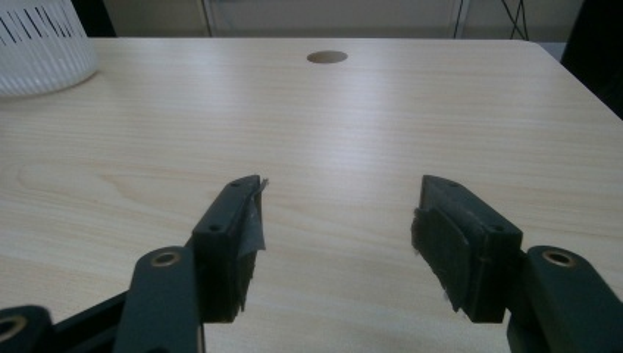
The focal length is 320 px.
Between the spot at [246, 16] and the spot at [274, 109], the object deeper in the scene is the spot at [246, 16].
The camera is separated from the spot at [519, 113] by 26.6 centimetres.
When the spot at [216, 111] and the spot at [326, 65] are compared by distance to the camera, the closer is the spot at [216, 111].
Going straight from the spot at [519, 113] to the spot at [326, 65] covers 20.9 centimetres.
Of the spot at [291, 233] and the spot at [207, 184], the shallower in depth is the spot at [291, 233].
